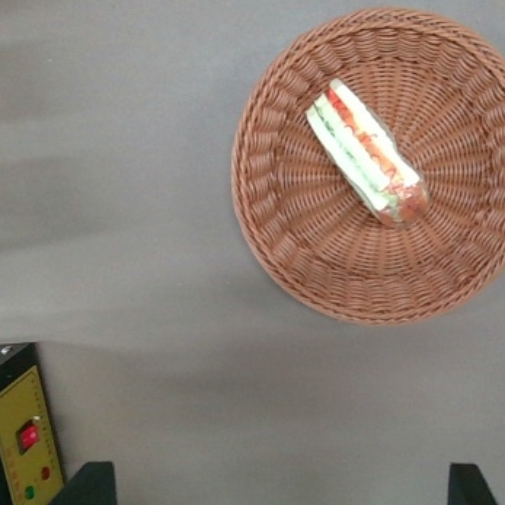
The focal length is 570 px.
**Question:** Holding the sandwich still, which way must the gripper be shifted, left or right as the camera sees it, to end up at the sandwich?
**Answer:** Right.

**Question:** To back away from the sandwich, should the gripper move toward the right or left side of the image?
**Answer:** Left.

